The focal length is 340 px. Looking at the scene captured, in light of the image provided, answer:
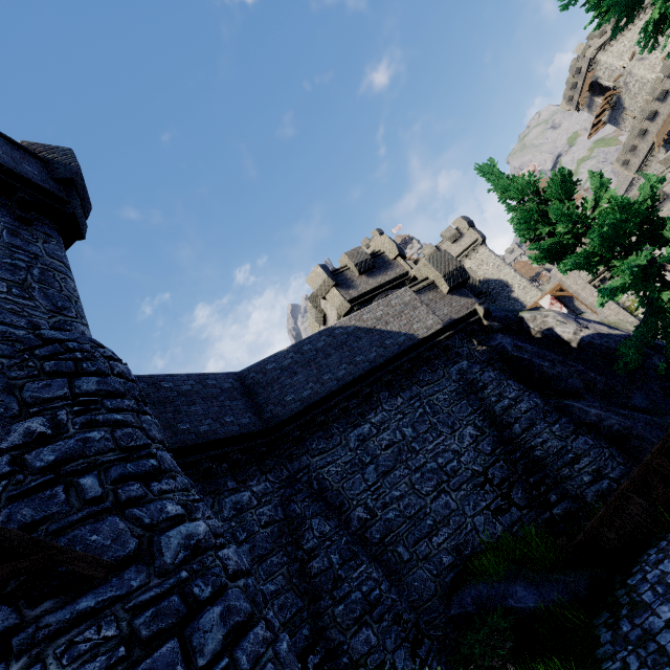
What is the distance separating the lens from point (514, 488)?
11.2m

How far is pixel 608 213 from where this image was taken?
9680 millimetres

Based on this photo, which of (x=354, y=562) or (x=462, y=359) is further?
(x=462, y=359)

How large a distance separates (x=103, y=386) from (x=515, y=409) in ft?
40.1

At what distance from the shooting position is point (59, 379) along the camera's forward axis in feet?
17.7

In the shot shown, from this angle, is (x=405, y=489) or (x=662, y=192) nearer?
(x=405, y=489)

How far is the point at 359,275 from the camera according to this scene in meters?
21.2

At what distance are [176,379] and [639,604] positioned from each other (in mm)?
12043

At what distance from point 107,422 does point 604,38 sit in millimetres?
78424

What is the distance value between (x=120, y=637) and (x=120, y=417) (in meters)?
3.11

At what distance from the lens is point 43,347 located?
583cm

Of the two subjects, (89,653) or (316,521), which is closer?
(89,653)

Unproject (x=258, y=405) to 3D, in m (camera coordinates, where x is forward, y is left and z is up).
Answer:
(11.94, 2.74, -2.52)

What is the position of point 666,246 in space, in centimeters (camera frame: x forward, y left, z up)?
(1048, -1036, 277)

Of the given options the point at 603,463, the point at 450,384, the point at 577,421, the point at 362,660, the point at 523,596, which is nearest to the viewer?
the point at 362,660

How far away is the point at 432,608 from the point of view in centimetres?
941

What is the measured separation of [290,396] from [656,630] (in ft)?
32.7

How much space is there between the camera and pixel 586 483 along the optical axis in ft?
33.4

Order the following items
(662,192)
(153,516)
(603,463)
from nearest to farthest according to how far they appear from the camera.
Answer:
1. (153,516)
2. (603,463)
3. (662,192)

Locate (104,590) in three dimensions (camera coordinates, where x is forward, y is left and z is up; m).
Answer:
(3.55, 2.45, -2.71)

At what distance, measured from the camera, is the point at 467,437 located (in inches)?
476

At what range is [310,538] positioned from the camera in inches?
374

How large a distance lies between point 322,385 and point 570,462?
328 inches
